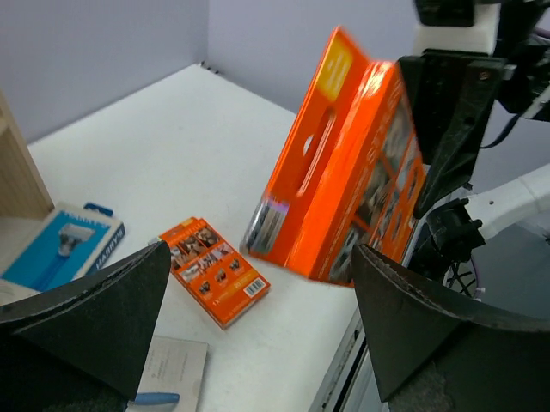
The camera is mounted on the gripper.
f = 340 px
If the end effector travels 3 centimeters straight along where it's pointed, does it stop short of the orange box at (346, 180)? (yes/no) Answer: No
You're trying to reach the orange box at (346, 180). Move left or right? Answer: To bring the tool in line with the orange box at (346, 180), nudge it right.
